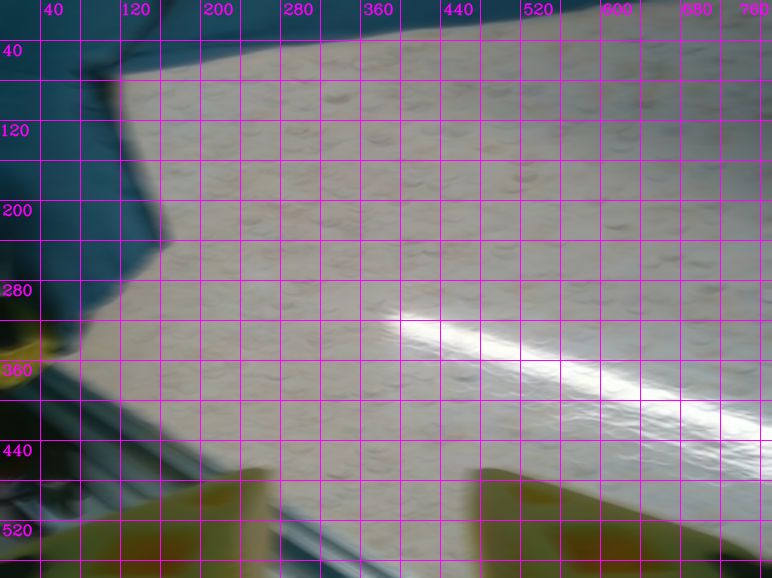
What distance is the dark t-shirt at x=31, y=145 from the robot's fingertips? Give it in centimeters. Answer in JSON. {"result_cm": 35.1}
